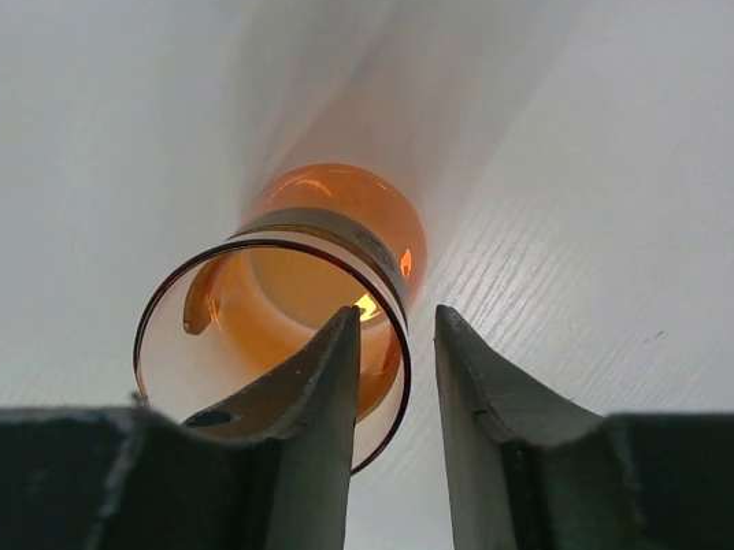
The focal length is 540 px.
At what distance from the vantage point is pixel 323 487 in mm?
85

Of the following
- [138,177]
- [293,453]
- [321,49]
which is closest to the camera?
[293,453]

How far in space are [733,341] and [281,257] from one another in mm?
231

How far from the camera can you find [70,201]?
10.50 inches

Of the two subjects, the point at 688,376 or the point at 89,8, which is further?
the point at 688,376

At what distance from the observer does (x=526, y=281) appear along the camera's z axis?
0.854 ft

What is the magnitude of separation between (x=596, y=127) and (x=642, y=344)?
0.112m

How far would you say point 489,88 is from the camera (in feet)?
0.780

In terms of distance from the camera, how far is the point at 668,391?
27.0cm

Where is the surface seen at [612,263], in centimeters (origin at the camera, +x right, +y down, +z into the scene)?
(12.0, -0.6, 25.5)

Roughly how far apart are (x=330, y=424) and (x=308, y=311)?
0.179 metres

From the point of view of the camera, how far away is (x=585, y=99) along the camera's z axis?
0.236 m

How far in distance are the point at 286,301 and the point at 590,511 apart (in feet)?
0.775

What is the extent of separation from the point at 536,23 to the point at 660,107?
0.069 meters

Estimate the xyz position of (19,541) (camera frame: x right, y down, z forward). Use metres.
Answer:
(-0.020, 0.015, 0.032)

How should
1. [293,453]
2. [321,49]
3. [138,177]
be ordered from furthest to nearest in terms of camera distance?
[138,177], [321,49], [293,453]

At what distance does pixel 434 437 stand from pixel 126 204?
196mm

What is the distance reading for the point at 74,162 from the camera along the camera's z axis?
26.1cm

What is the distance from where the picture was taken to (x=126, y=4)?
24.1 cm

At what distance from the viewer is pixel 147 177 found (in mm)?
261

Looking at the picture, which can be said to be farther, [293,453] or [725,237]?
[725,237]

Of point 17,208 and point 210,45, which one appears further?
point 17,208

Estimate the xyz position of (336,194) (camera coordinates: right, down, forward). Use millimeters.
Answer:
(-14, -37, 246)
